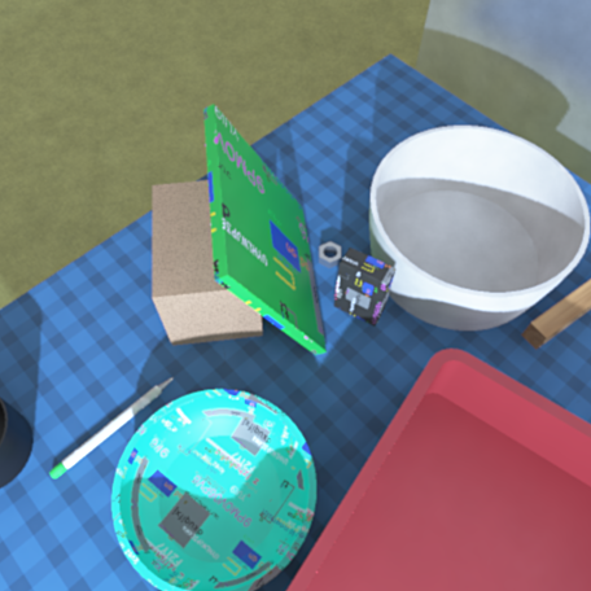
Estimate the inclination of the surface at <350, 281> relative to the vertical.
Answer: 0 deg
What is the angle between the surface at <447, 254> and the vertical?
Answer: 90 deg
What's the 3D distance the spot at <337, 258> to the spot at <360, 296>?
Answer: 6.2 cm
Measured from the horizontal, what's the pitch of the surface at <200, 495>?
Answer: 0 deg
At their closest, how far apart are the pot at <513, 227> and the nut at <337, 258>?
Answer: 2.6 cm
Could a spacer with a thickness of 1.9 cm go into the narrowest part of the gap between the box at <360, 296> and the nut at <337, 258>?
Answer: yes
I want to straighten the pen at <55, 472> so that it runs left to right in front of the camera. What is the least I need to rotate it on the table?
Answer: 43 deg
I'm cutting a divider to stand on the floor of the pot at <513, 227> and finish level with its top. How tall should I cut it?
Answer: 7.1 cm
